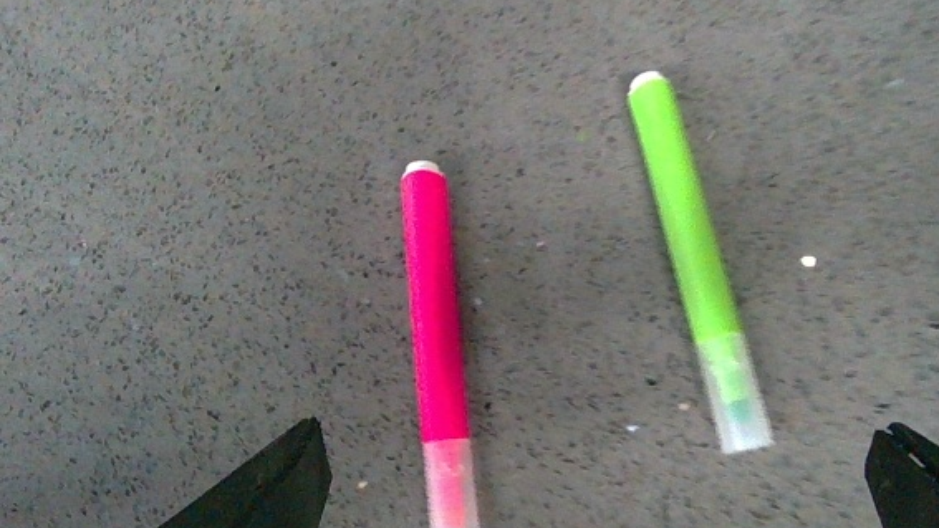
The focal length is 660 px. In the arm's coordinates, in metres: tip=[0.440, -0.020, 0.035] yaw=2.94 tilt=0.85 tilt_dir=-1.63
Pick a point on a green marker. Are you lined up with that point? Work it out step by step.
Green marker: at (704, 288)
Going straight down, the gripper lands at: (608, 475)
Gap right in the picture ≈ 0.032 m
Gap up in the picture ≈ 0.055 m
Picture right, in the arm's axes = (cos(yaw), sin(yaw)) = (cos(2.94), sin(2.94)) = (-0.980, 0.200)
Picture up, in the arm's axes = (-sin(yaw), cos(yaw)) = (-0.200, -0.980)
Move = gap right × picture right + gap up × picture up = 0.032 × (-0.980, 0.200) + 0.055 × (-0.200, -0.980) = (-0.042, -0.047) m
New position = tip + move = (0.440, -0.020) + (-0.042, -0.047) = (0.398, -0.067) m
Length of the move = √((-0.042)² + (-0.047)²) = 0.063 m
Lined up (within 0.02 m)? 0.063 ≥ 0.02, so no
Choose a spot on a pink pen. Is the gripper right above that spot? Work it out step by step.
Pink pen: at (424, 192)
Going straight down, the gripper lands at: (608, 475)
Gap right in the picture ≈ -0.059 m
Gap up in the picture ≈ 0.091 m
Picture right, in the arm's axes = (cos(yaw), sin(yaw)) = (cos(2.94), sin(2.94)) = (-0.980, 0.200)
Picture up, in the arm's axes = (-sin(yaw), cos(yaw)) = (-0.200, -0.980)
Move = gap right × picture right + gap up × picture up = -0.059 × (-0.980, 0.200) + 0.091 × (-0.200, -0.980) = (0.040, -0.101) m
New position = tip + move = (0.440, -0.020) + (0.040, -0.101) = (0.480, -0.121) m
Length of the move = √(0.040² + (-0.101)²) = 0.109 m
Lined up (within 0.02 m)? 0.109 ≥ 0.02, so no
